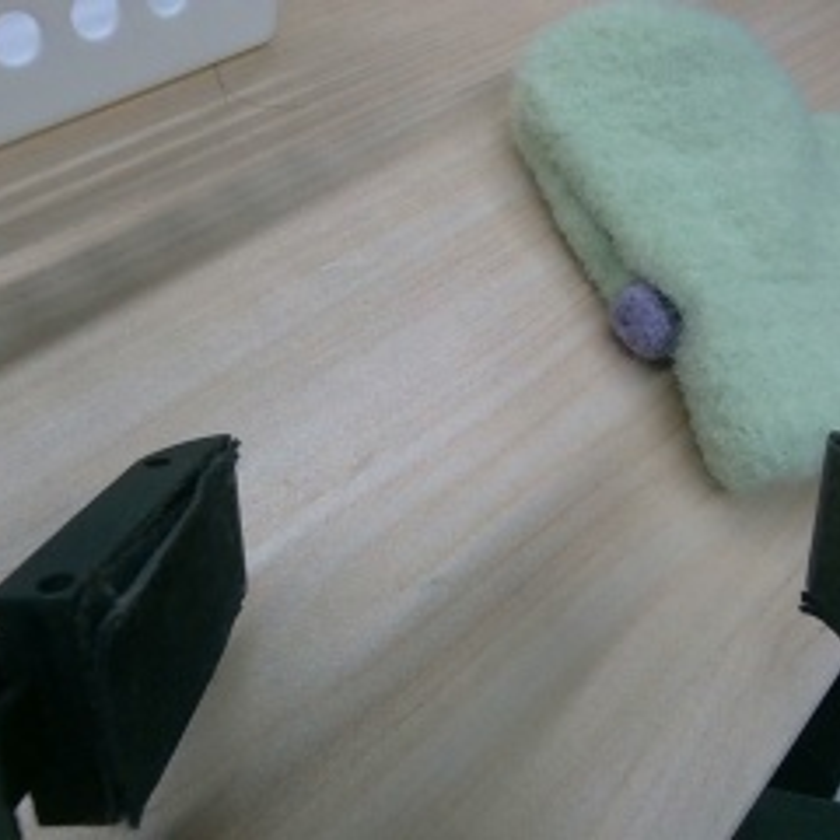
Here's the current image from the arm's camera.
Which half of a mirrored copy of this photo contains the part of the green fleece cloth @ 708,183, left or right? left
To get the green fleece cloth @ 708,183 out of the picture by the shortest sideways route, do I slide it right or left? right
